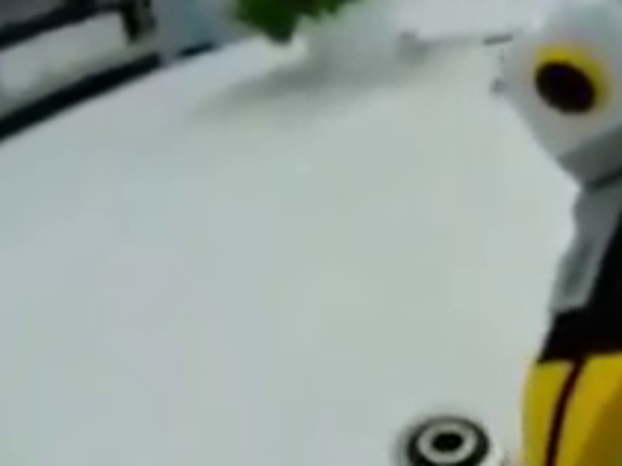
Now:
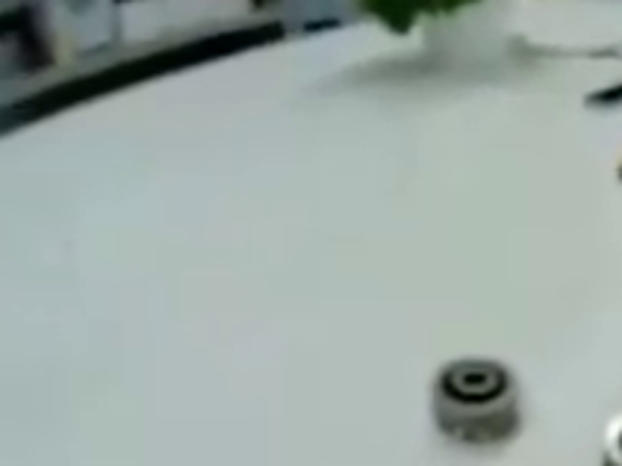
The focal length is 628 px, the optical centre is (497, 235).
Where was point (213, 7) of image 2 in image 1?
[88, 46]
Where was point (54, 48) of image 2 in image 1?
out of view
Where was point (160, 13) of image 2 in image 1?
[36, 59]
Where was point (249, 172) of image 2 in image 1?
[135, 217]
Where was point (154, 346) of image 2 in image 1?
[52, 448]
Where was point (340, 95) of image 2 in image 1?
[225, 118]
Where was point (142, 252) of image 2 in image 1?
[28, 328]
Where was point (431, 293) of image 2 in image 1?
[365, 335]
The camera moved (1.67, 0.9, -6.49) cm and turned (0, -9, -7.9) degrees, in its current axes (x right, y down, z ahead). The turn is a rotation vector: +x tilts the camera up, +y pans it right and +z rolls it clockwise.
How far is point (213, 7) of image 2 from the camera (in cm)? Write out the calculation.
Match in image 1: (88, 46)
Lens distortion: too large to triangulate
Estimated depth ≈ 242.6 cm
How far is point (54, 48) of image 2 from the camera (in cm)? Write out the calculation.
Match in image 1: out of view, so can't triangulate
Estimated depth ≈ 178.7 cm
